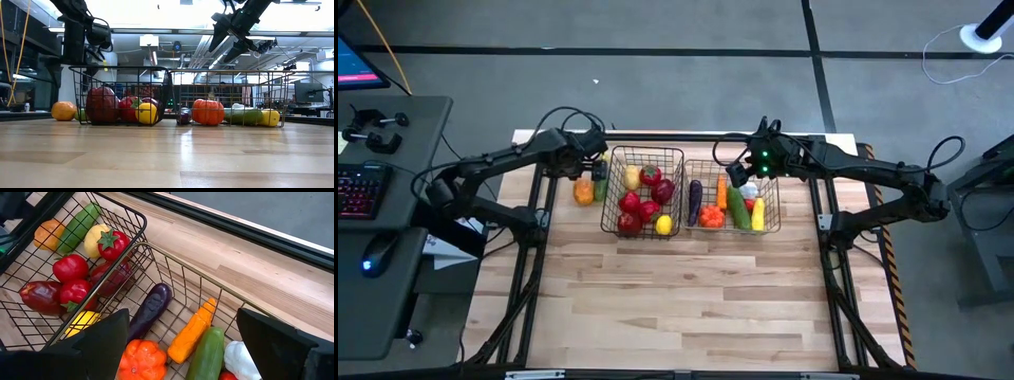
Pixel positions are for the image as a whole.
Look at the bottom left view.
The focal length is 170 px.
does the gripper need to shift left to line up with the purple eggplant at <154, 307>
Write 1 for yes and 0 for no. 1
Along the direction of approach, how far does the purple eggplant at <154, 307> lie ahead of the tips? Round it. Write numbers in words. eighteen centimetres
